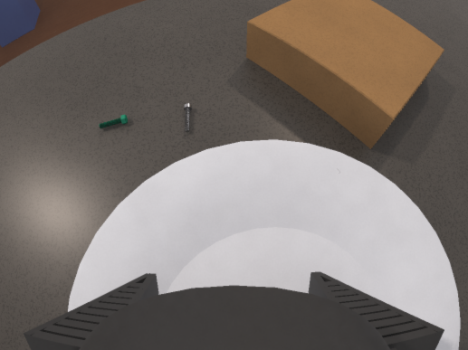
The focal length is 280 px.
EE-frame delta to the plate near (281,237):
2.7 cm to the right, then 0.9 cm up, then 3.5 cm forward
claw tip to the box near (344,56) distance:
15.7 cm
fingertip plane to the bolt near (114,121):
8.3 cm
the bolt near (187,113) offset from gripper (L/R):
3.1 cm to the left
lateral and vertical end effector move to the bolt near (114,121):
8.5 cm to the left, then 7.6 cm up
fingertip distance (the surface at (326,64)):
14.1 cm
EE vertical move in image to aim at the bolt near (187,113):
up
